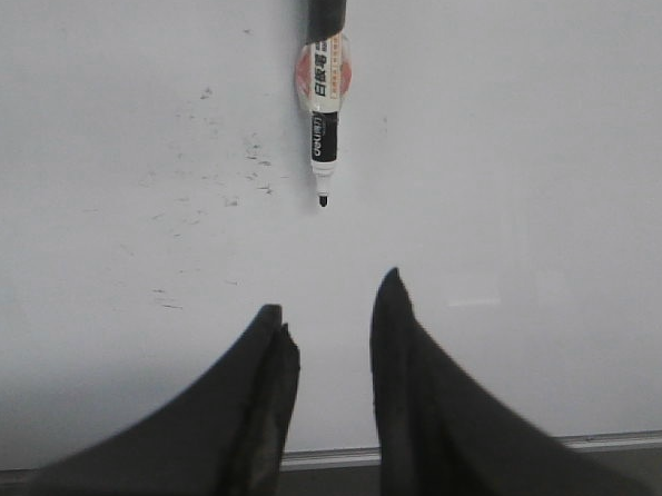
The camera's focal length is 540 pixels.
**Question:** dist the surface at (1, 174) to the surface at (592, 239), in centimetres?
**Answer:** About 36.9 cm apart.

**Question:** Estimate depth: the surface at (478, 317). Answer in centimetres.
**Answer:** It's 38.5 cm away.

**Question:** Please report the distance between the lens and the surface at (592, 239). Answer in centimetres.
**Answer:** I'd say 35.7 cm.

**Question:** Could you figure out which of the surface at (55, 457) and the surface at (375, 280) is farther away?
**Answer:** The surface at (55, 457) is the more distant one.

